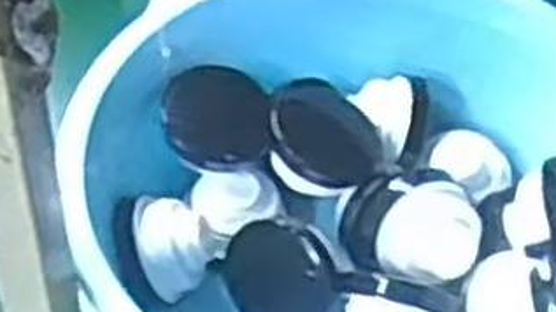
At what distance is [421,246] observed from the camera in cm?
79.7

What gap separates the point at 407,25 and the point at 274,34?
0.09 m

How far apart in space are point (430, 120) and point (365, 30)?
0.260 ft

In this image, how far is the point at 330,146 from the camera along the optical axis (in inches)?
33.07

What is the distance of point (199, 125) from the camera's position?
2.673 ft

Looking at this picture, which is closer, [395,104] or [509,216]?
[509,216]

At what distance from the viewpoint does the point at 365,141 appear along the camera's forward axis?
0.85m

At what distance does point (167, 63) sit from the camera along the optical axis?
836 millimetres

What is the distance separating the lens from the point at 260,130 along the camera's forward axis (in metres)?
0.83

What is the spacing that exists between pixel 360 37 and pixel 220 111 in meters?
0.13

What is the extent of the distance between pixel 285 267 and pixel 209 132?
3.98 inches

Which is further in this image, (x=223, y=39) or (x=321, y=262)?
(x=223, y=39)

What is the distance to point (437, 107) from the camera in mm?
894

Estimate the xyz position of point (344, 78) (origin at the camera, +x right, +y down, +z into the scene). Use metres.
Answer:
(0.047, -0.056, 0.899)

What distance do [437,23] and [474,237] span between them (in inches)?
6.31

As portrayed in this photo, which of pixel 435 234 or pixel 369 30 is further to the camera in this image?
pixel 369 30

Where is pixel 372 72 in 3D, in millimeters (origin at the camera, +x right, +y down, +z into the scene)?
(67, -59, 893)

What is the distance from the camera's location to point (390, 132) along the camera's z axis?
34.63 inches

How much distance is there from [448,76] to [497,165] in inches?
2.80

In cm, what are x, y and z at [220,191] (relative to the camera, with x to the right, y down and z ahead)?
(-3.9, 2.4, 84.5)

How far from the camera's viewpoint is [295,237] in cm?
80.4
